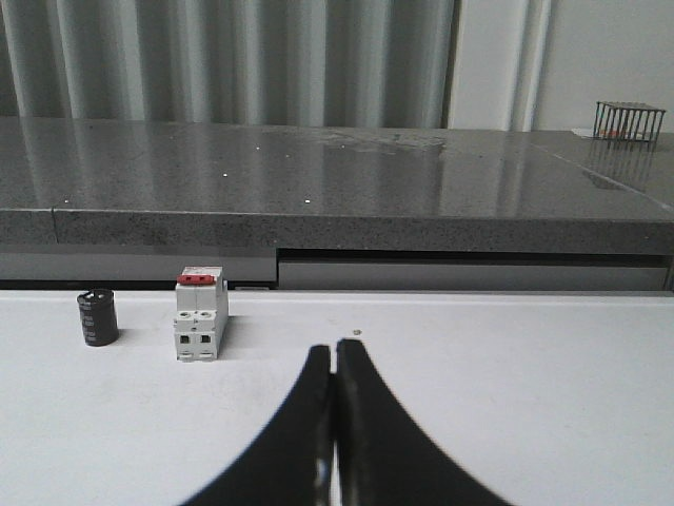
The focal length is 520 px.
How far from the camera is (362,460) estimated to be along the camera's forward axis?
0.071 m

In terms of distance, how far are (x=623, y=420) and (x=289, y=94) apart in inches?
34.84

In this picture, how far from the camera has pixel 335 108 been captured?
1105 mm

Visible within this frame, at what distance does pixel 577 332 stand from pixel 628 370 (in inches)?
2.57

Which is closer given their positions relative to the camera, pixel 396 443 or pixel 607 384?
pixel 396 443

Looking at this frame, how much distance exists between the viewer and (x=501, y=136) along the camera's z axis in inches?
41.04

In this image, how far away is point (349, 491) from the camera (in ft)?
0.274

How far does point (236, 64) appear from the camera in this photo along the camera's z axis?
107.8 cm

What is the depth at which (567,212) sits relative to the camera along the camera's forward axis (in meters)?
0.581

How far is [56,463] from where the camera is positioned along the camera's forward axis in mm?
353

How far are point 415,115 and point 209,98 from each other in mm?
437

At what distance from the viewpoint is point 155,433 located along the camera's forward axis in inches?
15.05

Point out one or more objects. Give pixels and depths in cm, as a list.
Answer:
- black cylinder [96,317]: 47.1 cm

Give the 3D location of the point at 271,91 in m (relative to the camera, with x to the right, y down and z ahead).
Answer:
(-0.130, -0.313, 1.088)

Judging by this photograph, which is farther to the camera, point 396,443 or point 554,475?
point 554,475

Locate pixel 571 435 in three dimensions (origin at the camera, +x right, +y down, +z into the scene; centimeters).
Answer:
(17.8, 14.6, 39.1)

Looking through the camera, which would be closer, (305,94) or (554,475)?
(554,475)

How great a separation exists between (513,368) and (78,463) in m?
0.355
